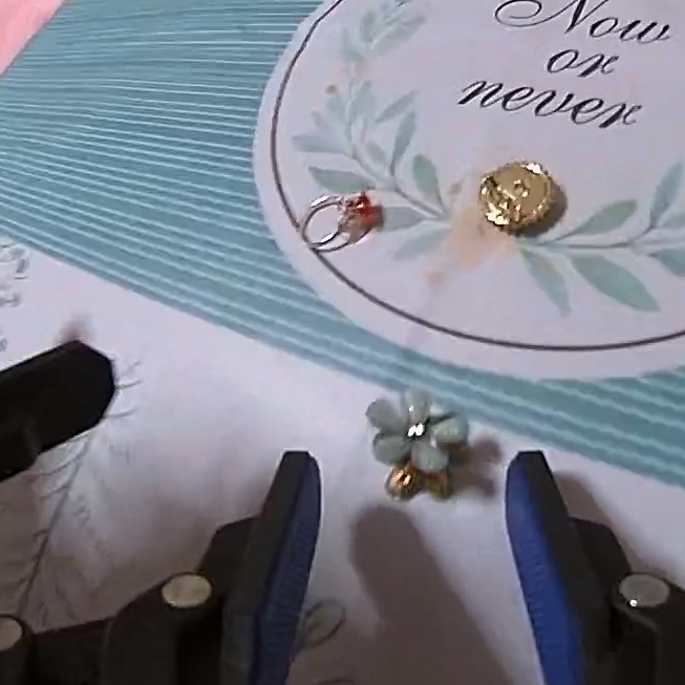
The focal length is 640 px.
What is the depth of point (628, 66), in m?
0.174
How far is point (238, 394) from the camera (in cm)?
15.9
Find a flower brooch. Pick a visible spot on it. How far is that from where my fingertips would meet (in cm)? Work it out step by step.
Where the fingertips would meet: pixel (418, 479), depth ≈ 12.9 cm
Flower brooch: pixel (418, 439), depth ≈ 13.3 cm
Ahead = object depth - fingertip depth = 13.3 - 12.9 = 0.4 cm
Right of the fingertips ≈ 0.0 cm
Down from the fingertips ≈ -0.8 cm
Total distance = sqrt(ahead^2 + right^2 + down^2) = sqrt(0.4^2 + 0.0^2 + (-0.8)^2) = 0.9 cm
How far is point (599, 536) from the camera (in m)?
0.095
